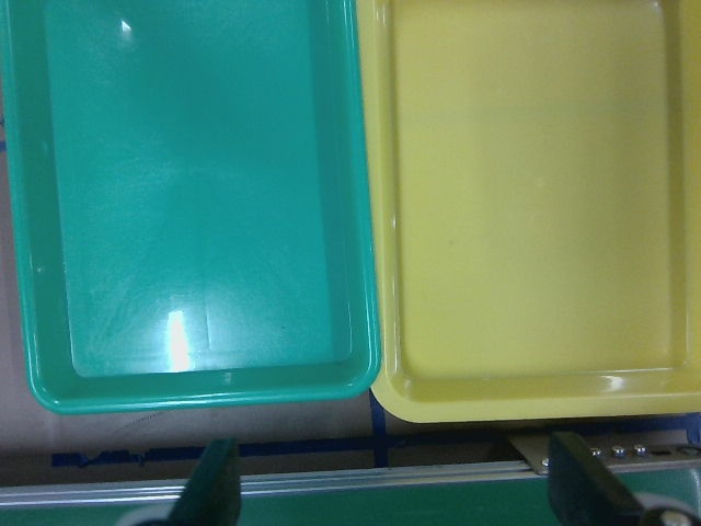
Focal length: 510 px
Query: With 55 cm more along my pointing direction, would I still be short of the green tray at pixel column 186, row 139? (yes/no)
Result: no
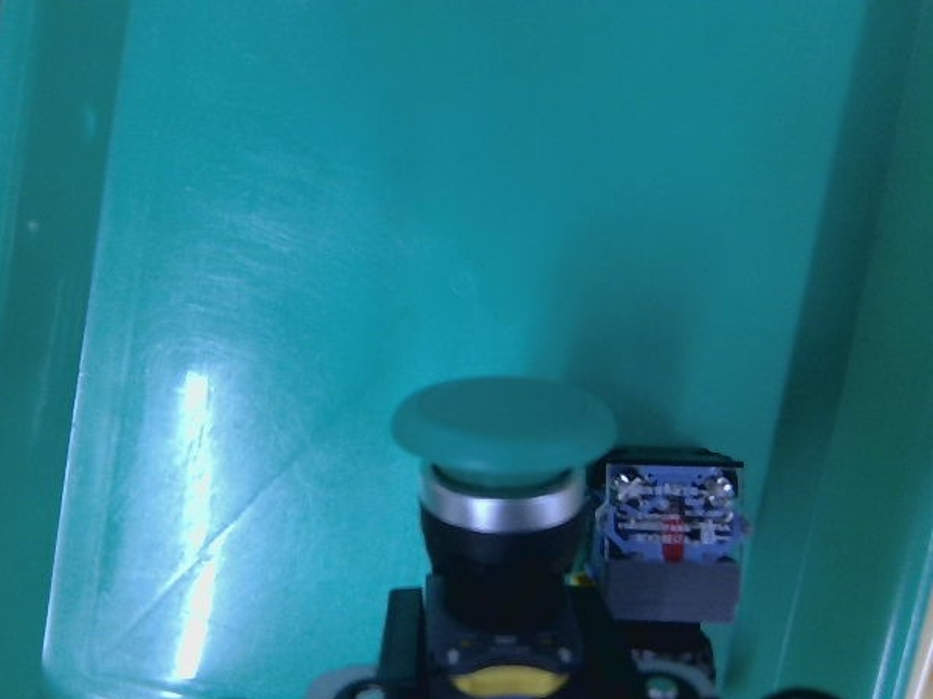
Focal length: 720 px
Query: With 8.9 cm more along my pointing direction, would I still be short of the green tray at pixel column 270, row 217? (yes/no)
Result: no
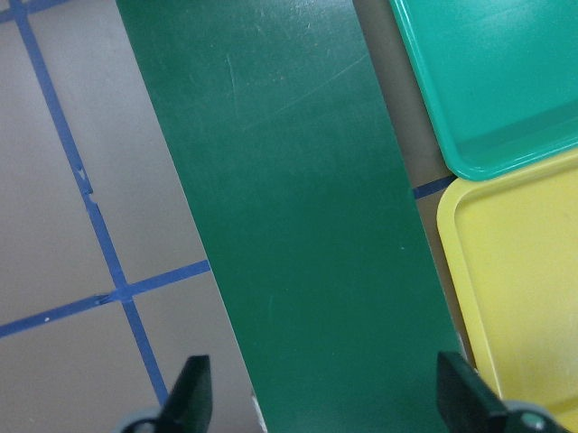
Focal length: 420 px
Query: With 50 cm more along my pointing direction, would I still be short of the yellow tray at pixel column 508, row 227? (yes/no)
Result: no
